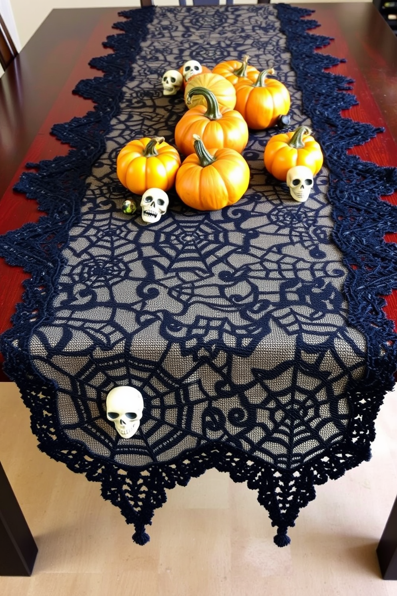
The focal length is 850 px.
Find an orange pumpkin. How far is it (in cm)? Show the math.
Location: (212, 178)
Endpoints: (175, 186), (249, 168)
Span in pixels = √((249 − 175)² + (186 − 168)²) = 76 px
Physical span ≈ 8.8 cm
Distance from the camera = focal length × physical span ÷ span in pixels = 850 × 8.8 ÷ 76 = 98.4 cm
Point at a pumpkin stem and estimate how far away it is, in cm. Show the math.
Location: (209, 102)
Endpoints: (193, 87), (221, 117)
Span in pixels = √((221 − 193)² + (117 − 87)²) = 41 px
Physical span ≈ 5.0 cm
Distance from the camera = focal length × physical span ÷ span in pixels = 850 × 5.0 ÷ 41 = 103.7 cm
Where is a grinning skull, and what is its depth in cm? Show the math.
Location: (125, 409)
Endpoints: (123, 386), (128, 438)
Span in pixels = √((128 − 123)² + (438 − 386)²) = 52 px
Physical span ≈ 5.4 cm
Distance from the camera = focal length × physical span ÷ span in pixels = 850 × 5.4 ÷ 52 = 88.3 cm
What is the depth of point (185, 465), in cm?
96.4
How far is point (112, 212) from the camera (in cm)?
102.4
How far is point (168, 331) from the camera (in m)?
0.870
